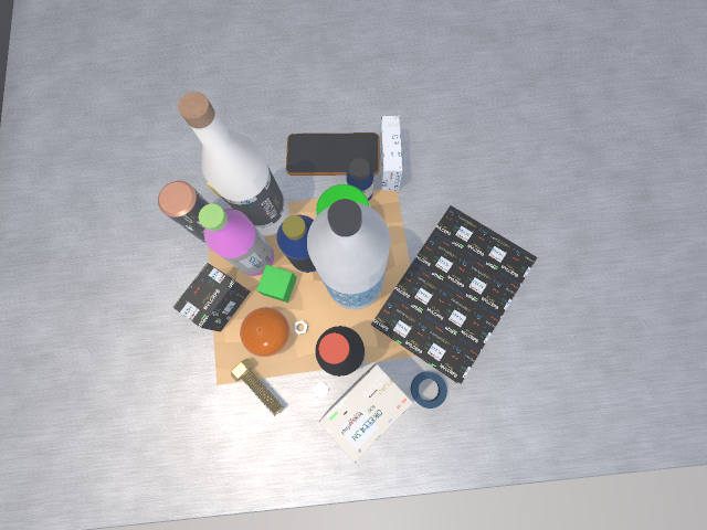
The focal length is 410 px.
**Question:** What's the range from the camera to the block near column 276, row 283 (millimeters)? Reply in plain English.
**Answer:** Roughly 617 mm.

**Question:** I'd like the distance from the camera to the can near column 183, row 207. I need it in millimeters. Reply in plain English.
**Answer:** Somewhere near 552 mm.

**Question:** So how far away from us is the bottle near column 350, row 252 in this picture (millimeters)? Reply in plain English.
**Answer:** Roughly 388 mm from the viewpoint.

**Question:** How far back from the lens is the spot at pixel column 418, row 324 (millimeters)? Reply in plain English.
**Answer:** 611 mm, roughly.

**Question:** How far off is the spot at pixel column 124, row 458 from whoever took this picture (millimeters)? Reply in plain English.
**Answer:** 609 mm.

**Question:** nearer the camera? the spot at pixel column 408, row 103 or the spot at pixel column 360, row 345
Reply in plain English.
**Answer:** The closer one is the spot at pixel column 360, row 345.

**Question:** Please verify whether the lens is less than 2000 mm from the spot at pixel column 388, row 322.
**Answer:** Yep

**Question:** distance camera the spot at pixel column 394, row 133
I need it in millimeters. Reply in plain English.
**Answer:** Close to 633 mm.

